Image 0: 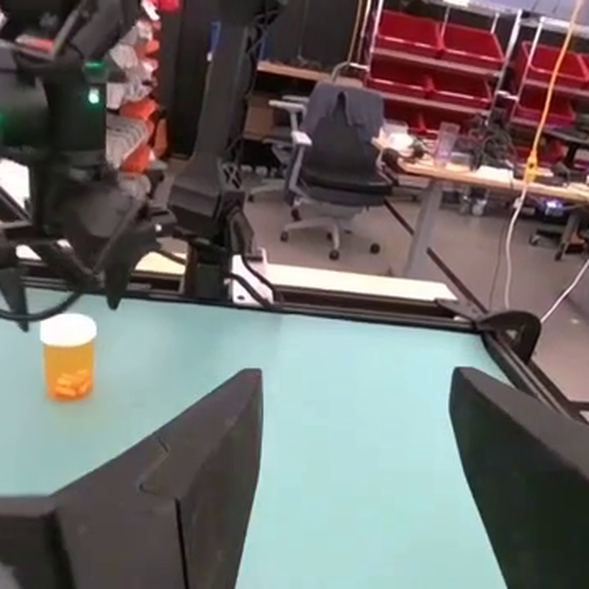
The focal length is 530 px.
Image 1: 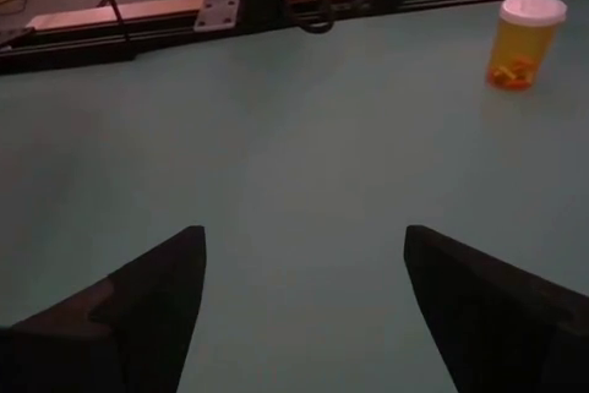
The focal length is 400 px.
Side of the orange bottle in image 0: left.
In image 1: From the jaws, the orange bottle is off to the right as seen in the photo.
